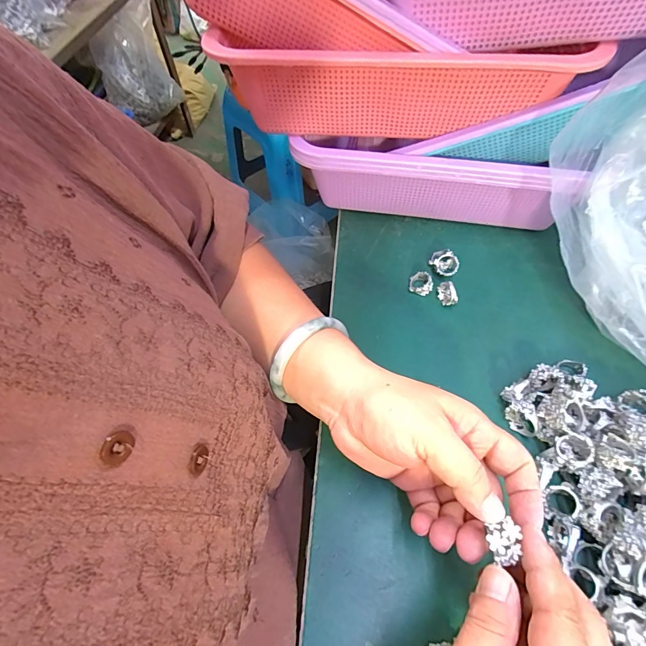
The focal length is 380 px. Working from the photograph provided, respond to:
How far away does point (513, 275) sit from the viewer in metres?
0.38

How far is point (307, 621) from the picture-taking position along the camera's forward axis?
0.23m

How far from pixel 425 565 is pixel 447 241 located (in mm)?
298

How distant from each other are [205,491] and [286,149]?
3.332 ft

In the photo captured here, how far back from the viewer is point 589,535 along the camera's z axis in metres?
0.24

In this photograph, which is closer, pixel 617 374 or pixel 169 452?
pixel 169 452

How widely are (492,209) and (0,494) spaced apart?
1.347 feet

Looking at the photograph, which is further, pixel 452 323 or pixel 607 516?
pixel 452 323

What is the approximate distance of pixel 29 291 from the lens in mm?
137

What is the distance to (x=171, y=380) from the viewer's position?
16.3 centimetres

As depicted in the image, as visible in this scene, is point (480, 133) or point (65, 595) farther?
point (480, 133)

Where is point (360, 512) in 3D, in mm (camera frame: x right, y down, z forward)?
(26, 133, 265)

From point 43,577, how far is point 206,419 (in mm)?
74

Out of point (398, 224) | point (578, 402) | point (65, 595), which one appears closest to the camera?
point (65, 595)

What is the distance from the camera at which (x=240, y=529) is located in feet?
0.61

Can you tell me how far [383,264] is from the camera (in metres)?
0.39

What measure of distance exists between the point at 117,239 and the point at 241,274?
4.53 inches

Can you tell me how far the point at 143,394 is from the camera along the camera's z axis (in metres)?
0.15

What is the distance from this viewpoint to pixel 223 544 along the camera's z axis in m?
0.17

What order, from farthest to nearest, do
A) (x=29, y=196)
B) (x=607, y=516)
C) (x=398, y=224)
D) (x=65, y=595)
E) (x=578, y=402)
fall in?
(x=398, y=224) > (x=578, y=402) > (x=607, y=516) > (x=29, y=196) > (x=65, y=595)

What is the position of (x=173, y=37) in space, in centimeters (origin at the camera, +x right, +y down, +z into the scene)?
(-88.2, -169.2, 223.3)

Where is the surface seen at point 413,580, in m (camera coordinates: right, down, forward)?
(0.058, 0.165, 0.242)

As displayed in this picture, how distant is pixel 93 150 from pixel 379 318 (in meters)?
0.25
